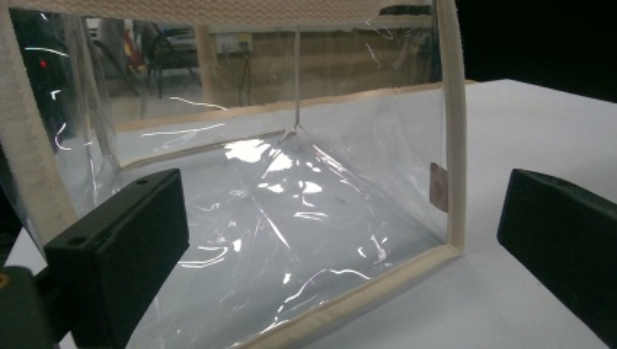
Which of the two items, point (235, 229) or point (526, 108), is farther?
point (526, 108)

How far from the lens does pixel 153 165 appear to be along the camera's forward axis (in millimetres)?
319

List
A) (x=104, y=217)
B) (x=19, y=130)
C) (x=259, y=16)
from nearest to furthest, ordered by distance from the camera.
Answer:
(x=104, y=217), (x=19, y=130), (x=259, y=16)

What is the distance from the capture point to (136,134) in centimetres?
37.7

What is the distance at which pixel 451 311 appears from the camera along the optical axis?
175mm

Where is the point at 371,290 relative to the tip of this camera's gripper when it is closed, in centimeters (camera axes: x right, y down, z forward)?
(2.7, 6.5, 7.2)

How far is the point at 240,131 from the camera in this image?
1.313 feet

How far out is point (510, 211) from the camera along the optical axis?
0.237ft

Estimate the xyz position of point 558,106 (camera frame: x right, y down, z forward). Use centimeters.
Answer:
(40.7, -11.1, 51.2)

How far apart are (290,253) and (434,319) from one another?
98mm

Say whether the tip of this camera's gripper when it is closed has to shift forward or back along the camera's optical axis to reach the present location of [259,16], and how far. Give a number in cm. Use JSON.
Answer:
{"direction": "forward", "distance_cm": 2.2}

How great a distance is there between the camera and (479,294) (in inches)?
7.30

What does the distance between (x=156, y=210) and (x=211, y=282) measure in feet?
0.448

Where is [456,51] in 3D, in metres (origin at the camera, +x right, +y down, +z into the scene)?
(0.080, -0.067, 0.170)

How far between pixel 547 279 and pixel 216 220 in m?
0.221

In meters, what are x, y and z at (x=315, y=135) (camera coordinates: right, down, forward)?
(0.008, -0.049, 0.397)

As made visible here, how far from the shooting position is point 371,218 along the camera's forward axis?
25.2cm

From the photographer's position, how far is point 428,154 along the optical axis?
226mm

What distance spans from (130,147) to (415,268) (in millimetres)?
317

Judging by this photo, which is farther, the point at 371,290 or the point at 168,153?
the point at 168,153

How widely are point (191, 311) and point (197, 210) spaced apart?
0.098 m

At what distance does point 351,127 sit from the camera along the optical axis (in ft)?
1.390

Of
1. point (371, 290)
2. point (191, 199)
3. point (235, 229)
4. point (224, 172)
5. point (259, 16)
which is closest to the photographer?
point (259, 16)

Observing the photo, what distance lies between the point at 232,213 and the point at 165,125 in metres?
0.212

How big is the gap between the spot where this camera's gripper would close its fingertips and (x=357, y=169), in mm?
213

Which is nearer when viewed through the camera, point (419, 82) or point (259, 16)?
point (259, 16)

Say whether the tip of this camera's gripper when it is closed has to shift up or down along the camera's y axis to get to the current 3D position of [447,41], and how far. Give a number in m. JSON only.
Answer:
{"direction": "up", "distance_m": 0.074}
